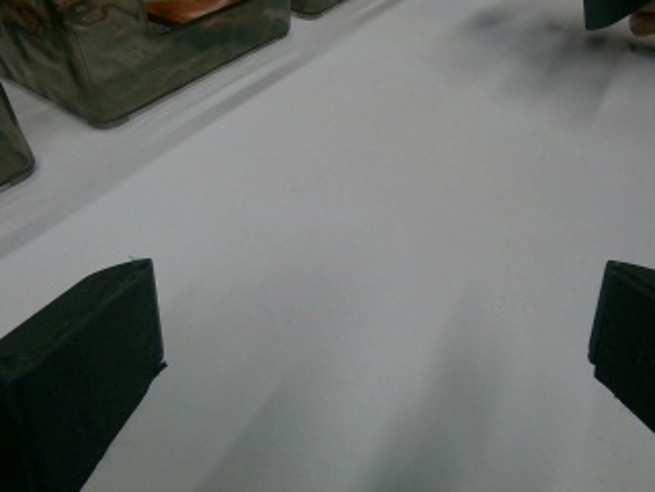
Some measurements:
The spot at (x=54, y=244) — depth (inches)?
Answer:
6.3 inches
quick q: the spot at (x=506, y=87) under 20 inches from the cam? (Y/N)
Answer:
Y
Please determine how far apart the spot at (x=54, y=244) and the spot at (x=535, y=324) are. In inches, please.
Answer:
6.9 inches
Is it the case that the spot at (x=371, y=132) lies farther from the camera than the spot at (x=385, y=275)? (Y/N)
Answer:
Y
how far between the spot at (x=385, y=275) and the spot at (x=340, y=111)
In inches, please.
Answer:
4.3 inches
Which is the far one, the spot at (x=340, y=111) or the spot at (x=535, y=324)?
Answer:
the spot at (x=340, y=111)
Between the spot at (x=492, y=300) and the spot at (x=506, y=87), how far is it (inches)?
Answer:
6.7 inches
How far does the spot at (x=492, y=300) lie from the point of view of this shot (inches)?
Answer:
6.4 inches
